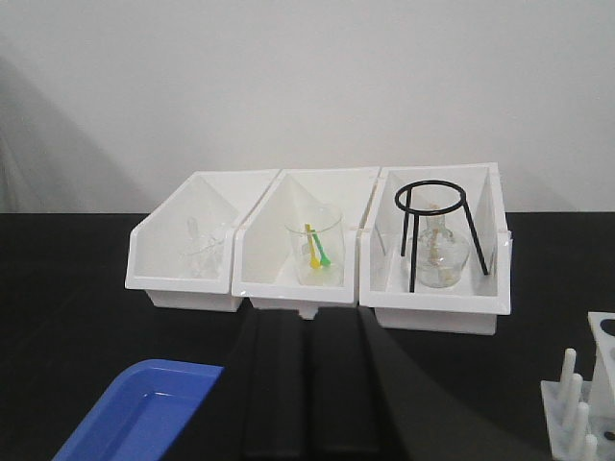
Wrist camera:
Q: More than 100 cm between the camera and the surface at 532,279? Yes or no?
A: no
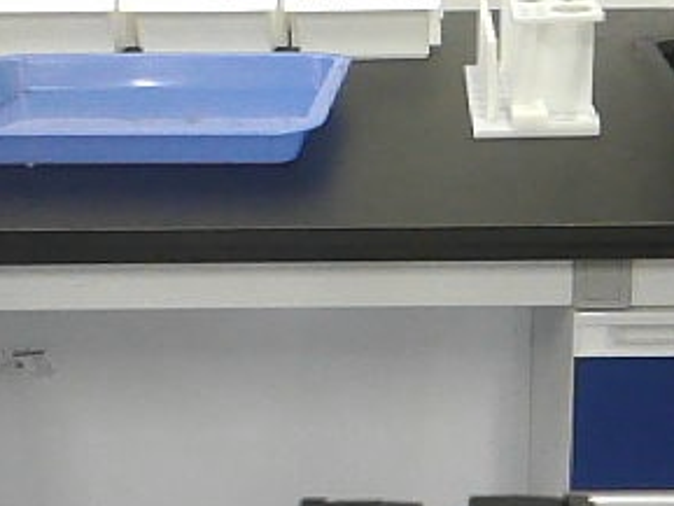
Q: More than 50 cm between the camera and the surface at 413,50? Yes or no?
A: yes
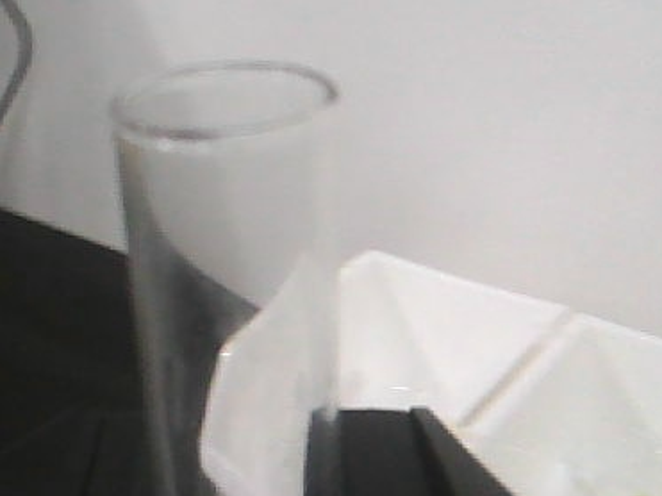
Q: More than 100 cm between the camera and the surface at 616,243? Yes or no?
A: no
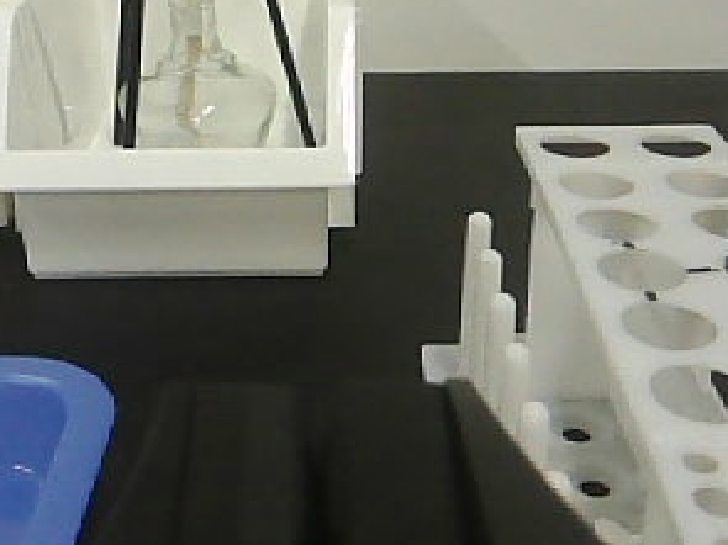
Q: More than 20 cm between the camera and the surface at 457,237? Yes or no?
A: yes
